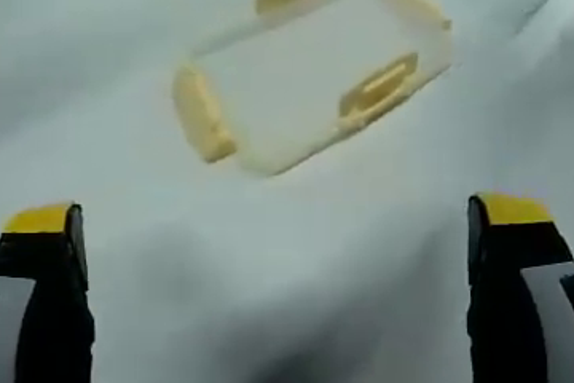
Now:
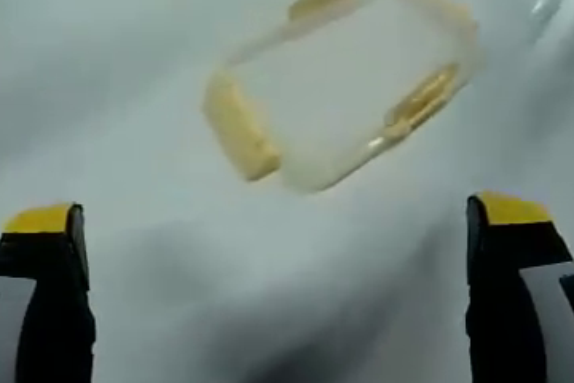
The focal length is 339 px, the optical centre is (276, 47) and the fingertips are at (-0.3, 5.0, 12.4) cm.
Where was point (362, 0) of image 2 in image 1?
out of view
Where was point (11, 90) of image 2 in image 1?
[4, 79]
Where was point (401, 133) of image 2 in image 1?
[356, 124]
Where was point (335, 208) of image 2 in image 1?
[289, 193]
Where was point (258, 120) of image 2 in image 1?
[218, 107]
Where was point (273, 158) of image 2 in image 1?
[228, 142]
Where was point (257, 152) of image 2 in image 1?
[212, 136]
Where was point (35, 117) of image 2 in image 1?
[23, 104]
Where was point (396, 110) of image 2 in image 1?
[346, 100]
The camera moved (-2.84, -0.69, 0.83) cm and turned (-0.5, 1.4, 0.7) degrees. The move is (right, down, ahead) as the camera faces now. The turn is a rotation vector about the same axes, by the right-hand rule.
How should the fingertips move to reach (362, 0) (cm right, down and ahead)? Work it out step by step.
Same point in image 1: out of view, so can't triangulate
Depth ≈ 26.7 cm
Right of the camera ≈ 7.0 cm
Down from the camera ≈ -3.8 cm
From the fingertips = (right, down, depth) − fingertips = (7.0, -3.8, 26.7) − (-0.3, 5.0, 12.4) = (7.3, -8.8, 14.3) cm
Is that point where the fingertips would close? no
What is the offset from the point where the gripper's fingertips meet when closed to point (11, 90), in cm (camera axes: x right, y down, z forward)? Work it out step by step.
Same point in image 1: (4, 79)
Lens distortion: too large to triangulate
Depth ≈ 21.2 cm
Right of the camera ≈ -21.5 cm
Down from the camera ≈ 3.5 cm
From the fingertips = (right, down, depth) − fingertips = (-21.5, 3.5, 21.2) − (-0.3, 5.0, 12.4) = (-21.2, -1.5, 8.8) cm
Is that point where the fingertips would close? no
